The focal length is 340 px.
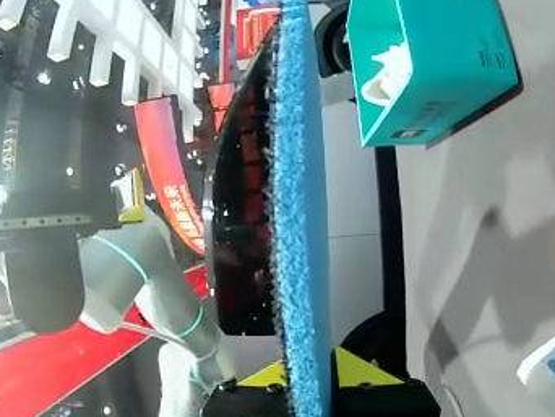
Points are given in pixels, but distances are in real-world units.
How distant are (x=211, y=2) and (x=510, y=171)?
828.0cm

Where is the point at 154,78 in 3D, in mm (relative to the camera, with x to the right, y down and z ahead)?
(-2754, -2854, 6908)

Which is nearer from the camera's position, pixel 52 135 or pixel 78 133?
pixel 52 135

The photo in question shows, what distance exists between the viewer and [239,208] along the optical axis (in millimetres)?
2802

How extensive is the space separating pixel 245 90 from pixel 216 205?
0.984 m

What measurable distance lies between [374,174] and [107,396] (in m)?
6.132

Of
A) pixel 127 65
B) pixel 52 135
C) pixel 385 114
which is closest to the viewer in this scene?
pixel 385 114

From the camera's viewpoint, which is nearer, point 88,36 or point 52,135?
point 52,135

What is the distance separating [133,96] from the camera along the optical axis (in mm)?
6662

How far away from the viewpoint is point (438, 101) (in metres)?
0.386

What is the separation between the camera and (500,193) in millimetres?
385

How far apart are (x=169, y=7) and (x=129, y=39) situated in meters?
1.337

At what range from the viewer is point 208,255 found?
8.915 feet

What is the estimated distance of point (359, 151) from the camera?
260.0 centimetres

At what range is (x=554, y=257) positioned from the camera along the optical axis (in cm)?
27.2

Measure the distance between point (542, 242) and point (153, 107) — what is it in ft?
23.192

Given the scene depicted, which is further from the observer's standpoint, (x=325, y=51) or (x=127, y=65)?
(x=127, y=65)

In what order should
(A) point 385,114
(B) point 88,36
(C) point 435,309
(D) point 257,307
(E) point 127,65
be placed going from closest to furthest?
1. (A) point 385,114
2. (C) point 435,309
3. (D) point 257,307
4. (B) point 88,36
5. (E) point 127,65

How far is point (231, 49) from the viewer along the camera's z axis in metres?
6.504

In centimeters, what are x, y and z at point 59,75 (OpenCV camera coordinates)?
(-388.7, -233.8, 483.7)

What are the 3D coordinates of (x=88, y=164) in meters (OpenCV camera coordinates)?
(-3.468, -0.824, 5.590)

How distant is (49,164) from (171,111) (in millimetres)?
2624

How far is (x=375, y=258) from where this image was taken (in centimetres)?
255.7
